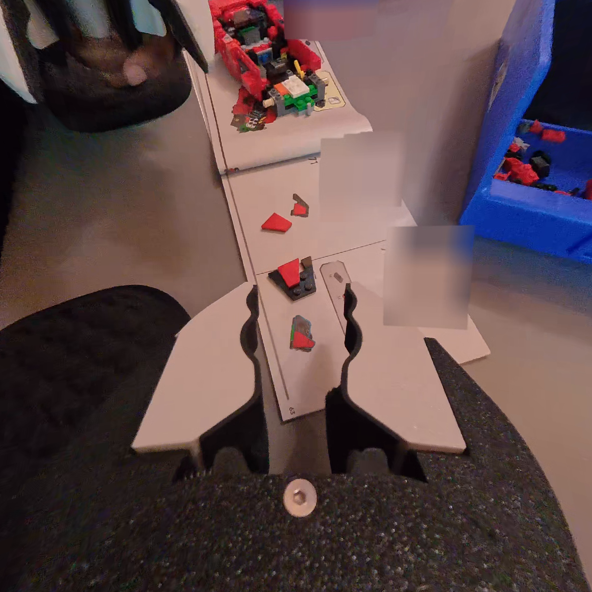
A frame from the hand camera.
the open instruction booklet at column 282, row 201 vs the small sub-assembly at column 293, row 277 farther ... the open instruction booklet
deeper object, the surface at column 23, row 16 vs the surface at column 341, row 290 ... the surface at column 341, row 290
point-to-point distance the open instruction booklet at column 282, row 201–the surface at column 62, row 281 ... 0.161 m
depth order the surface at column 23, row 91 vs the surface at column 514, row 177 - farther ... the surface at column 514, row 177
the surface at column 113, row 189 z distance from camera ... 0.229 m
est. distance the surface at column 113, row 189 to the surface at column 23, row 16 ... 0.125 m
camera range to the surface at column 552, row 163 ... 0.217 m
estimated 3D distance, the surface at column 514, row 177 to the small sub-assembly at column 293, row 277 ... 0.188 m
